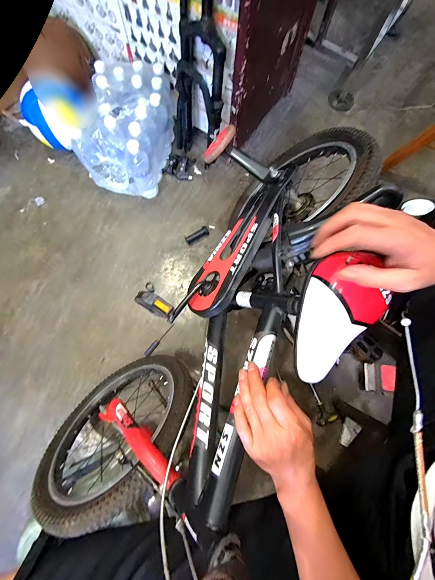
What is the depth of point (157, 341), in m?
0.794
